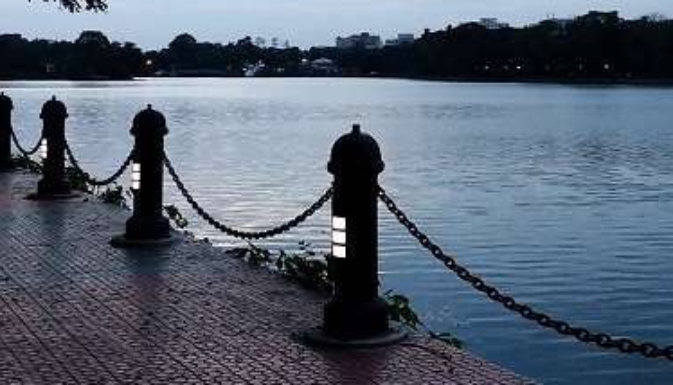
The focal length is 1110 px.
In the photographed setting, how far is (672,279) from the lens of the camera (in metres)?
14.2

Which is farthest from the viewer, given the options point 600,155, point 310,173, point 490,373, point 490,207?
point 600,155

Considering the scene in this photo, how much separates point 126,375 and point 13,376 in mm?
710

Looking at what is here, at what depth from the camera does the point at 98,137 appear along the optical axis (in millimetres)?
49230

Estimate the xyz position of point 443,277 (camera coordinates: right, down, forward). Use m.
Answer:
(1.39, 1.11, 14.29)

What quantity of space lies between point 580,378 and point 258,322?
293cm

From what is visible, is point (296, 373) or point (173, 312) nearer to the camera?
point (296, 373)

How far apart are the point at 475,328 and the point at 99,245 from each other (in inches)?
170

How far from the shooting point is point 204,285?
10.3 meters

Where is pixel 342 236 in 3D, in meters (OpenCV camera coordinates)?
(0.05, 0.32, 8.08)

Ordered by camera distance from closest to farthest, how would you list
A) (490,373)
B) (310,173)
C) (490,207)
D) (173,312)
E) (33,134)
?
(490,373) < (173,312) < (490,207) < (310,173) < (33,134)

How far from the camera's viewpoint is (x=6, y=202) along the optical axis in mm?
16742

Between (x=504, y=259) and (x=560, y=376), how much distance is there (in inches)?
254

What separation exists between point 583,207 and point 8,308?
14774mm

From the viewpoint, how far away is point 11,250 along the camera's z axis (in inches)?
484

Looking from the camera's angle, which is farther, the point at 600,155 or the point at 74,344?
the point at 600,155

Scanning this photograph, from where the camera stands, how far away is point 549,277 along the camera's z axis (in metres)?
14.5

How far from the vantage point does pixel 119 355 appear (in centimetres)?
769

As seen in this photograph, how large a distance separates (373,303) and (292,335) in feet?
2.13

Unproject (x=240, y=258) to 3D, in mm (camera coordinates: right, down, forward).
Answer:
(-1018, 699, 11915)

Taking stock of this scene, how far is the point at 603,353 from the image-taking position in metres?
10.4

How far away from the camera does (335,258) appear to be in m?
8.15

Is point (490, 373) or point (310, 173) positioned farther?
point (310, 173)
